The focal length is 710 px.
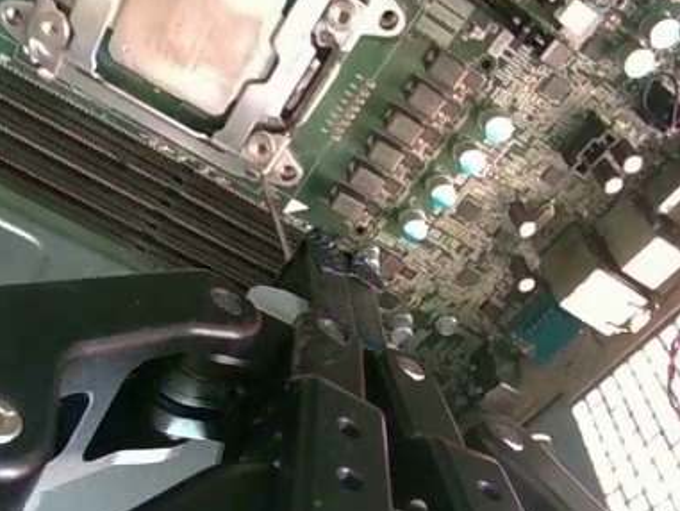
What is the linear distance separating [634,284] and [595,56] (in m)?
0.069

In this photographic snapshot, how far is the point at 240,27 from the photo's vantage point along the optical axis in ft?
0.662

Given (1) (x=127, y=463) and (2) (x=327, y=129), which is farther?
(2) (x=327, y=129)

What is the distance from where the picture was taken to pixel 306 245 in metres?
0.156

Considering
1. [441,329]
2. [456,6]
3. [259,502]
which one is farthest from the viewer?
[441,329]

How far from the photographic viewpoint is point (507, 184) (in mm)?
237

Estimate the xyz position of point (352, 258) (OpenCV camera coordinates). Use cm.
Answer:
(0.3, 0.1, 16.0)

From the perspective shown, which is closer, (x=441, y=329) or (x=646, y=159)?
(x=646, y=159)

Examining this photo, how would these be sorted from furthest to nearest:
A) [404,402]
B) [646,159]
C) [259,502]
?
[646,159], [404,402], [259,502]

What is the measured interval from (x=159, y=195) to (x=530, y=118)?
12.0cm

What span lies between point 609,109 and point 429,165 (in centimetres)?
5.5

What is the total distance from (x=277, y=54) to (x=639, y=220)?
0.120m

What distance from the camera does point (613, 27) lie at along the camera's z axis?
0.692ft

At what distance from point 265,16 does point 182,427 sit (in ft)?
0.439

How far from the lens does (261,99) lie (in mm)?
213

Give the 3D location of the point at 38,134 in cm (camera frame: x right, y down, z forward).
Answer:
(-9.6, -3.9, 22.3)

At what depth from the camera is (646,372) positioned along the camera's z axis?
8.64 inches

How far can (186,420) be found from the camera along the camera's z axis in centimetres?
10.4

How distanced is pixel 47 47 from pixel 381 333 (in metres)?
0.141

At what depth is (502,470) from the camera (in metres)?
0.099

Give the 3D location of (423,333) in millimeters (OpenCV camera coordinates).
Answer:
(31, 29, 269)

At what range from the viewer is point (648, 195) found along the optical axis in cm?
23.2

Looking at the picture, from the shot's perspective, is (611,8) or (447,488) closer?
(447,488)
